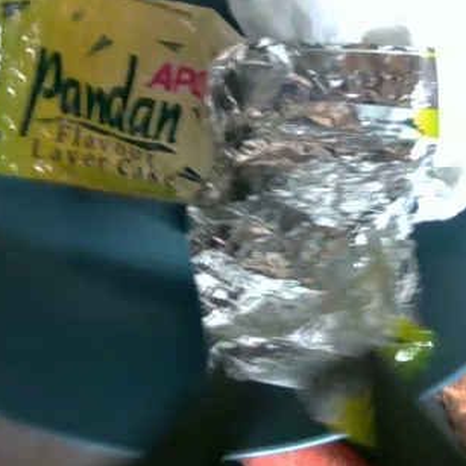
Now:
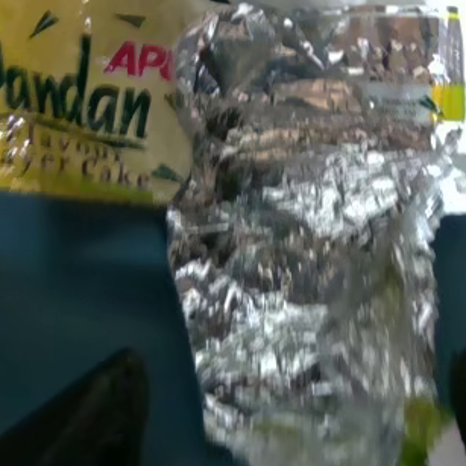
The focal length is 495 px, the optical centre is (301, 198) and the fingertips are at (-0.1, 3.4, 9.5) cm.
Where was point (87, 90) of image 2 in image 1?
[129, 101]
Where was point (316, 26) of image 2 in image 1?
[320, 58]
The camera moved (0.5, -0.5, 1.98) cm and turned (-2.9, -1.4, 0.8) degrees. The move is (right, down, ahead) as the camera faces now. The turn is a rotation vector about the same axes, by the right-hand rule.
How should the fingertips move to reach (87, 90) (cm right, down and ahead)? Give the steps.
In image 1: (129, 101)
Lens distortion: small
Corrected for the turn = (129, 101) rotated by (2.9, 1.4, -0.8) degrees = (139, 78)
Shift in x = 139 - 87 = 52 px
Pixels from centre = 139 - 301 = -162 px
Depth = (focal length * move right - pixels from centre * move ahead) / shift = (495 * 0.5 - (-162) * 1.98) / 52 = (247.5 - (-320.76)) / 52 = 568.26 / 52 = 10.9 cm
Right of the camera = (x - centre x) * depth / focal length = (87 - 301) * 10.9 / 495 = -4.7 cm
Down from the camera = (y - centre y) * depth / focal length = (90 - 198) * 10.9 / 495 = -2.4 cm
From the fingertips = (right, down, depth) - fingertips = (-4.7, -2.4, 10.9) - (-0.1, 3.4, 9.5) = (-4.6, -5.8, 1.4) cm
Would the fingertips close on that exact spot? no
